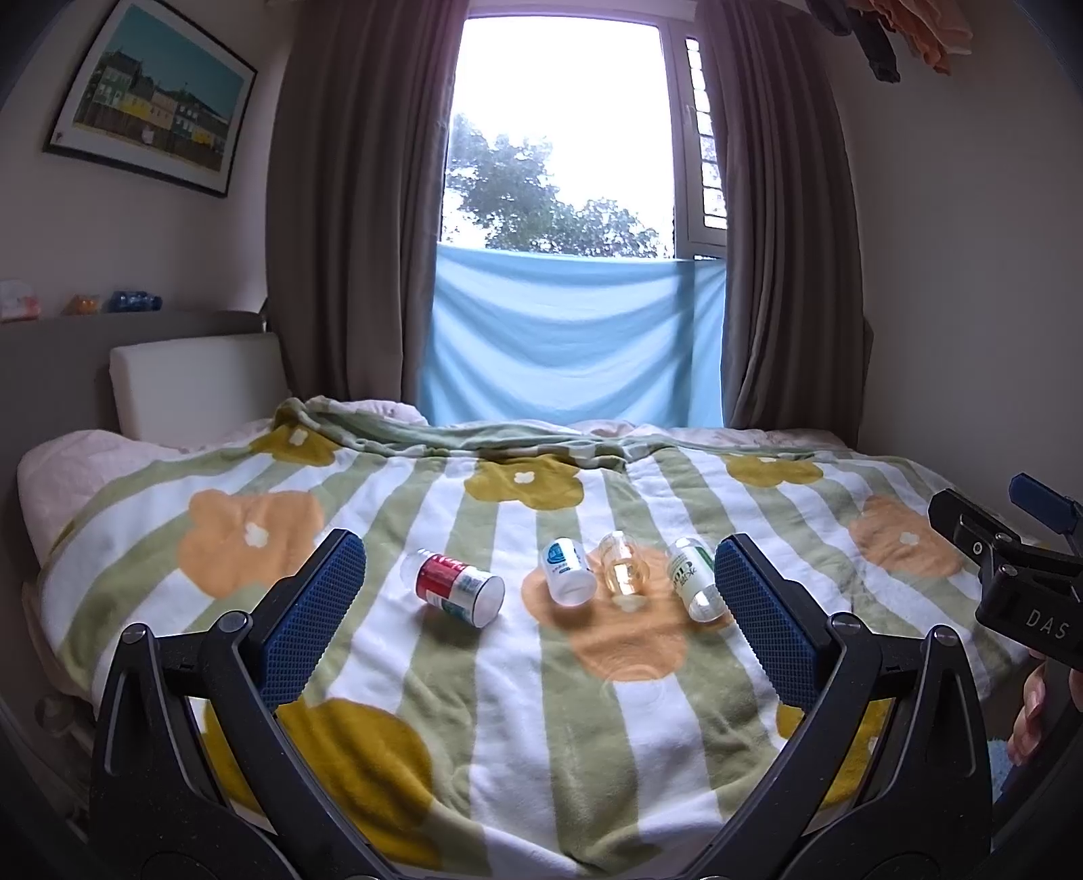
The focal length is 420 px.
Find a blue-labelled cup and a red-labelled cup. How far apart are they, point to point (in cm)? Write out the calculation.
Blue-labelled cup: pixel (568, 571), depth ≈ 48.4 cm
Red-labelled cup: pixel (454, 586), depth ≈ 44.1 cm
Offset across the image ≈ 13.2 cm
Depth offset = 48.4 − 44.1 = 4.3 cm
Straight-line distance = √(offset across the image² + depth offset²) = √(13.2² + 4.3²) = 13.9 cm
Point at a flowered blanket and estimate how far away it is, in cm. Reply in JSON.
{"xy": [514, 710], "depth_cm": 31.6}
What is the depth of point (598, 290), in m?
1.400
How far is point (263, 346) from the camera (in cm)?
108.1
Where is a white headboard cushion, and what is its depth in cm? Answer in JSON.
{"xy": [197, 383], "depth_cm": 77.3}
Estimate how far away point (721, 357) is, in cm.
137.8
